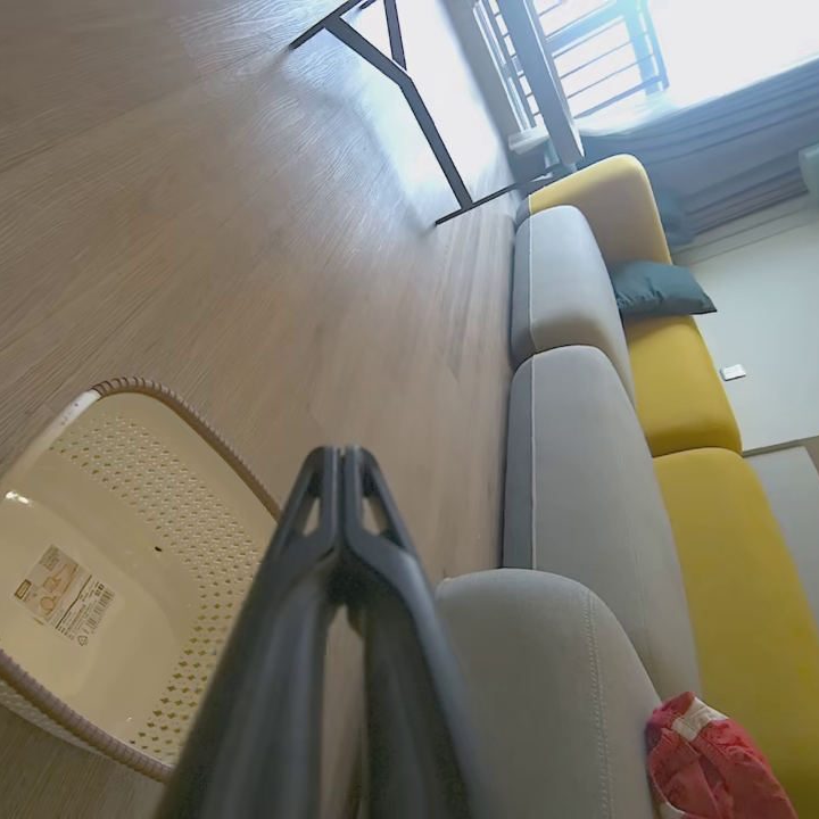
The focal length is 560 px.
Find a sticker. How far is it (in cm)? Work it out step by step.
Pixel: (66, 598)
Endpoints: (31, 571), (100, 623)
Apparent size = √((100 - 31)² + (623 - 571)²) = 86 px
Physical size ≈ 7.7 cm
Distance = focal length × physical size / apparent size = 560 × 7.7 / 86 = 50.1 cm
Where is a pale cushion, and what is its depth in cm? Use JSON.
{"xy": [586, 521], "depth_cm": 125.0}
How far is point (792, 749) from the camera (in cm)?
117.0
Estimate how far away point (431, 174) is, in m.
1.838
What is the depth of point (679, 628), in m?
1.142
